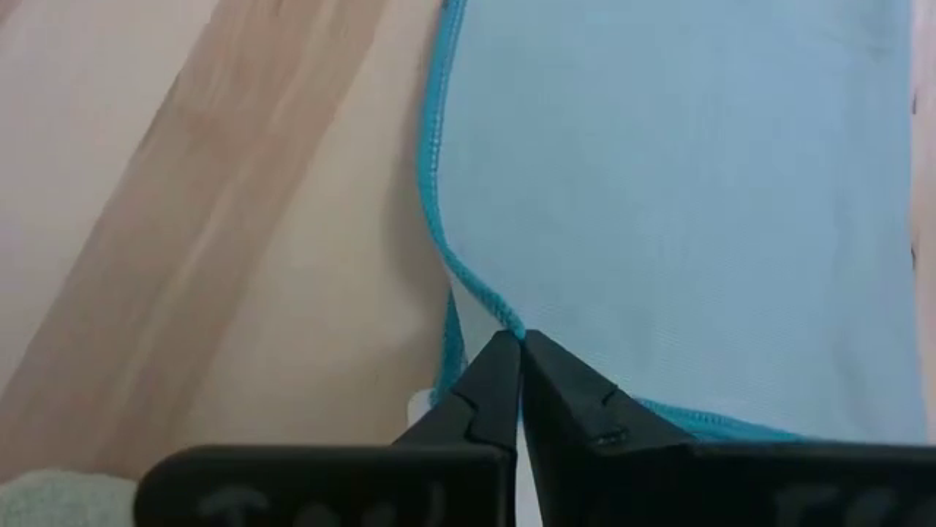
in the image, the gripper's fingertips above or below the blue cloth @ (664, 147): below
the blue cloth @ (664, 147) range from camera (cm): 17
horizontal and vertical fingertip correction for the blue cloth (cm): right 6, up 4
